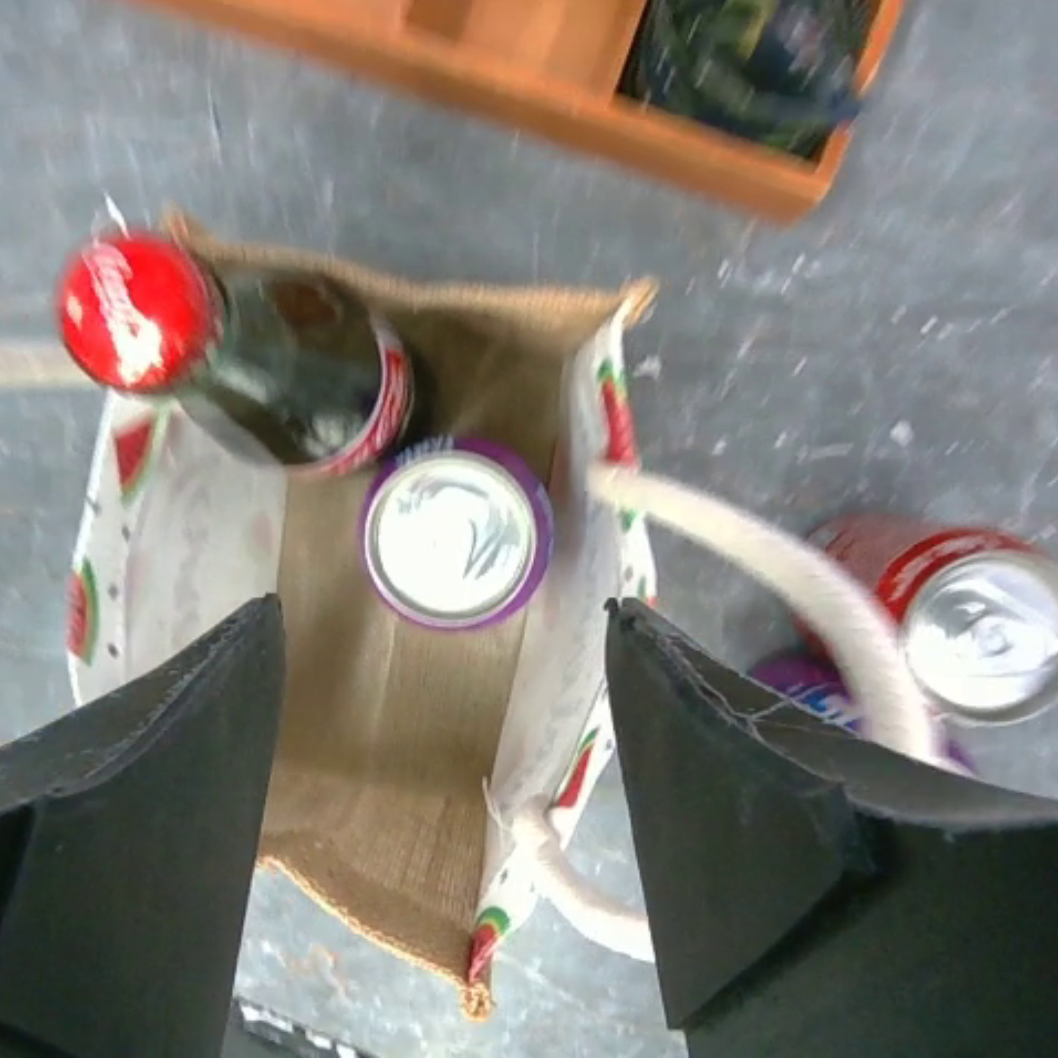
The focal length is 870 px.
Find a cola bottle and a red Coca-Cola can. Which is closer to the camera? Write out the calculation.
Cola bottle: pixel (279, 361), depth ≈ 19.6 cm
Red Coca-Cola can: pixel (992, 616), depth ≈ 26.1 cm
Depths: 19.6 < 26.1
Answer: cola bottle
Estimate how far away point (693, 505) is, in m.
0.188
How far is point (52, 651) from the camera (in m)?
0.408
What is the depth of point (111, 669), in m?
0.266
